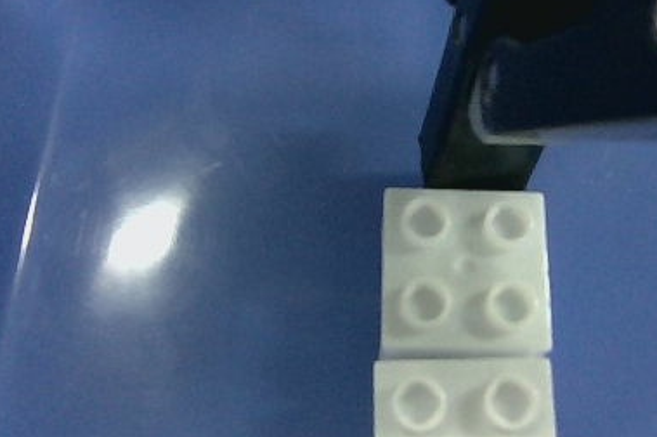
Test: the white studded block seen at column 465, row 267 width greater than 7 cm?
no
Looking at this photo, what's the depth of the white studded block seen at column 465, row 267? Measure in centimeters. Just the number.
15.4
